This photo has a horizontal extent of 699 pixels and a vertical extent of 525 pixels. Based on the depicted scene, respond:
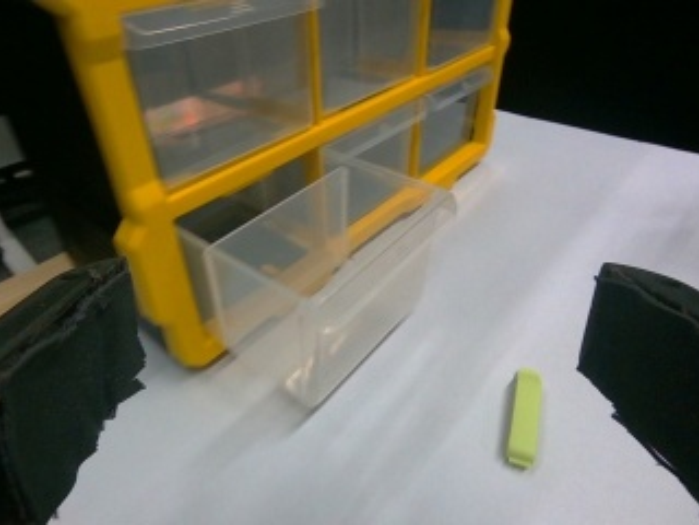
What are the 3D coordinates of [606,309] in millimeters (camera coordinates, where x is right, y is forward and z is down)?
(40, 78, 7)

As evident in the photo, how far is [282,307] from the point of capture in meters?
0.209

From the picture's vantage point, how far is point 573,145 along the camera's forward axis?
55.0cm

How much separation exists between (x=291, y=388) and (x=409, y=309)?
109 mm

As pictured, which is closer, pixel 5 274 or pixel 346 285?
pixel 346 285

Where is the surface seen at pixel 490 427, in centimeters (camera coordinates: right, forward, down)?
(7.7, 26.7, 9.1)

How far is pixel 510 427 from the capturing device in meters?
0.257

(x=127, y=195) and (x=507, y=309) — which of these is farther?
(x=507, y=309)

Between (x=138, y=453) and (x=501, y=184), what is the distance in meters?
0.397

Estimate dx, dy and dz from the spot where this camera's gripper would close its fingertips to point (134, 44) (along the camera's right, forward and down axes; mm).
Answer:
(-86, 67, -94)

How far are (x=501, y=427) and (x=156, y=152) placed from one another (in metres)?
0.231

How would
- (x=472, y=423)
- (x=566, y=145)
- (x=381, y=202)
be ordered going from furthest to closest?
(x=566, y=145) → (x=381, y=202) → (x=472, y=423)

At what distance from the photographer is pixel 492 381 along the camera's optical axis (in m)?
0.292

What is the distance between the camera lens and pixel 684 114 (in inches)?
28.07

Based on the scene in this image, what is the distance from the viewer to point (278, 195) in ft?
0.976

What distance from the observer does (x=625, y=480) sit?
245mm

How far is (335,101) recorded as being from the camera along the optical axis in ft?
1.021

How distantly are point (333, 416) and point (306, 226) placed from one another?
4.45 inches

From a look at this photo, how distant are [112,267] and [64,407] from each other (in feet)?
0.082

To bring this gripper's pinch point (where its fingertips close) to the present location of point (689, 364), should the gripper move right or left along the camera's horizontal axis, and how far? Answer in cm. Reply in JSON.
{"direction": "right", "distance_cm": 4.2}

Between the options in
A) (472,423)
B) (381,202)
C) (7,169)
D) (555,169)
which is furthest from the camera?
(7,169)

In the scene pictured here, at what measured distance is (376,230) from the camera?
30.7 cm

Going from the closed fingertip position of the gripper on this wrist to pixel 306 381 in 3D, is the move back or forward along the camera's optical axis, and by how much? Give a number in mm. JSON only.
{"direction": "forward", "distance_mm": 125}

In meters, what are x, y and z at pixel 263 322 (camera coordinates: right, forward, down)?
(-0.042, 0.228, 0.029)

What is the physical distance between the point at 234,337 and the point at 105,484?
9.9 cm

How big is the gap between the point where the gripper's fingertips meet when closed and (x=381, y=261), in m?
0.110

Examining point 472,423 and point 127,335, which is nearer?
point 127,335
